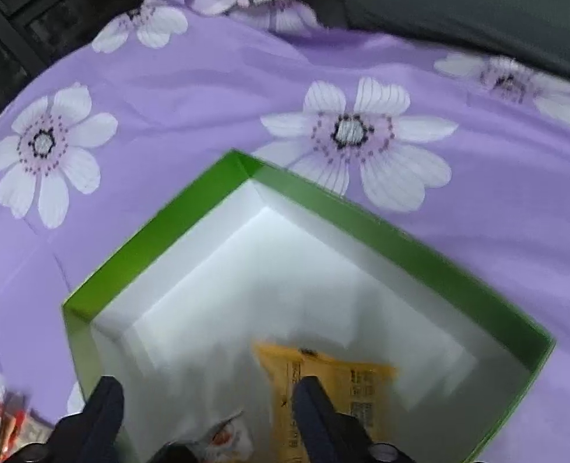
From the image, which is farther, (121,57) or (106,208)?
(121,57)

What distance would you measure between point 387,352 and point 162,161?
38.1 centimetres

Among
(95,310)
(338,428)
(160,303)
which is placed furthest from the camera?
(160,303)

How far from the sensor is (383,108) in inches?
15.52

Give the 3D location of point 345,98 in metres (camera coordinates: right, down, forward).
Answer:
(0.081, -0.169, 0.432)

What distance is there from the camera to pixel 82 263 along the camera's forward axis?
0.393 metres

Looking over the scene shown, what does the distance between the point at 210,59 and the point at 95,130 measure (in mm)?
206

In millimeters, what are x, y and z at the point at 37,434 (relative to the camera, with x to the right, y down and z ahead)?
(-221, 181, 232)

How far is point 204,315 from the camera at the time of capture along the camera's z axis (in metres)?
0.275

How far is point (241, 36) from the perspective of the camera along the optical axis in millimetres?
509

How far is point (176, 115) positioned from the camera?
492mm

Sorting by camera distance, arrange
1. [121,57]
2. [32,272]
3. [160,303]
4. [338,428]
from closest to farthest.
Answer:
1. [338,428]
2. [160,303]
3. [32,272]
4. [121,57]

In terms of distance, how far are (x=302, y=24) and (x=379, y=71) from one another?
0.527ft

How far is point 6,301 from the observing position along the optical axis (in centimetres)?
40.9

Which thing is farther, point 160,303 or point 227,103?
point 227,103

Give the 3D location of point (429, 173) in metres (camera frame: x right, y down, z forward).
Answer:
(0.131, -0.055, 0.304)

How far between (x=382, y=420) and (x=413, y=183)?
0.200m

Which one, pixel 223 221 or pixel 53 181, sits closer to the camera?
pixel 223 221

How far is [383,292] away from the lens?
0.233 meters

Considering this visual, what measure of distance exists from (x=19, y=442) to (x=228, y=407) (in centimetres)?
22.7

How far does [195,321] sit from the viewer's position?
273 mm

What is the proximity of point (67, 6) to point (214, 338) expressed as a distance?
3.978 feet

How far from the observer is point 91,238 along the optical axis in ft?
1.363
